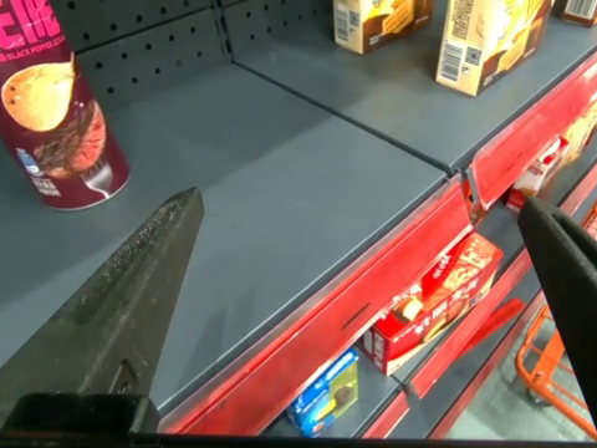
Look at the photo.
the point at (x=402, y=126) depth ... 327 millimeters
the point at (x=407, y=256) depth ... 276 millimeters
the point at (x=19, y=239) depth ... 282 millimeters
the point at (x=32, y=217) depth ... 296 millimeters
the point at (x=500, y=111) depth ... 335 millimeters
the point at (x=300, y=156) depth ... 309 millimeters
